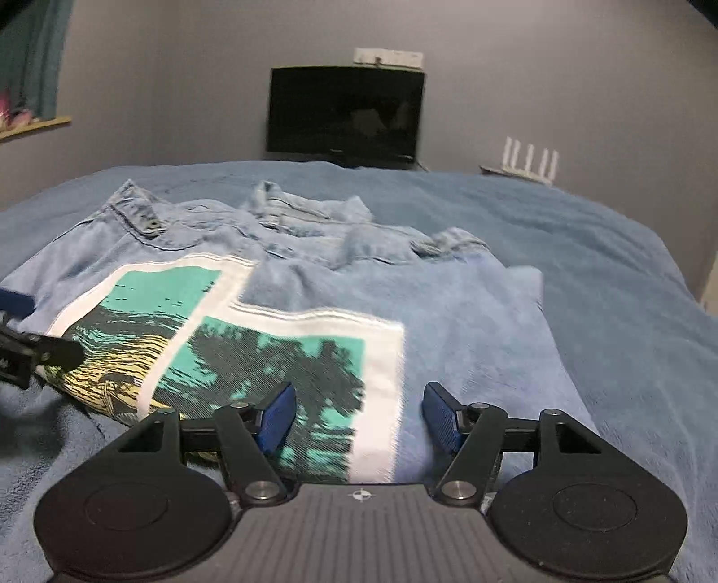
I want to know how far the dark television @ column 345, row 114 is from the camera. 153.2 cm.
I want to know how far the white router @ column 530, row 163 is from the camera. 155.5 cm.
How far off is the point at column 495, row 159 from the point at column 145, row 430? 193.5 cm.
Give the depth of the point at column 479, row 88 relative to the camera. 143.9 cm.
